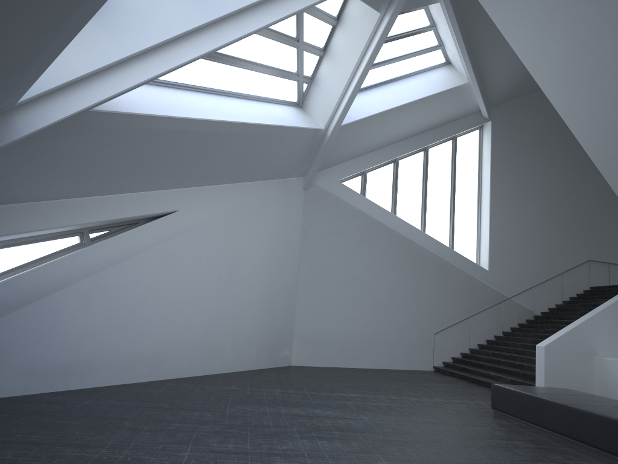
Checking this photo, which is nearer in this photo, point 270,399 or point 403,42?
point 270,399

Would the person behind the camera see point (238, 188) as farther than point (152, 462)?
Yes

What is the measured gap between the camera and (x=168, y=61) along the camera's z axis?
27.3ft

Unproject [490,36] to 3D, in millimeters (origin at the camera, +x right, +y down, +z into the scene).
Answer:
(5631, -6061, 16616)

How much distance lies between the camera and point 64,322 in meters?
9.02

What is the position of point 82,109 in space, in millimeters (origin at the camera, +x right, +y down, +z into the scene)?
(-3220, -1736, 7604)

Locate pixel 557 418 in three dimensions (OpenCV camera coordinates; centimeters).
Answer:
(356, 268, 768)

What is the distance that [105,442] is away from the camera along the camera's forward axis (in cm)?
587

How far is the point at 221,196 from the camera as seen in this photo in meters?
13.4

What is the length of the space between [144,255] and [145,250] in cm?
10

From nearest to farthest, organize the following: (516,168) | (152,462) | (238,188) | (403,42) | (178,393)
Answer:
(152,462), (178,393), (238,188), (403,42), (516,168)

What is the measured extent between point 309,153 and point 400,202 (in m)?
4.85

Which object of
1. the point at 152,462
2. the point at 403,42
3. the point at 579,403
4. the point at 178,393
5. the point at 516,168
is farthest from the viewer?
the point at 516,168

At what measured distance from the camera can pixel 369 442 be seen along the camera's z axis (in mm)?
6812

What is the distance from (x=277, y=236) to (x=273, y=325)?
8.54 ft

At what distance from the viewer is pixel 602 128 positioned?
12.5 metres

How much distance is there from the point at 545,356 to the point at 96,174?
10097 mm

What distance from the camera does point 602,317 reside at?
1318 cm

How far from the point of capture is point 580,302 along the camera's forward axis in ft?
65.8

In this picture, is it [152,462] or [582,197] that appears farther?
[582,197]

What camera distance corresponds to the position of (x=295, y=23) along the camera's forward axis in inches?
495

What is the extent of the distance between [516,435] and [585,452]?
1108mm

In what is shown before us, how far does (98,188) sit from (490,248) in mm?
14859
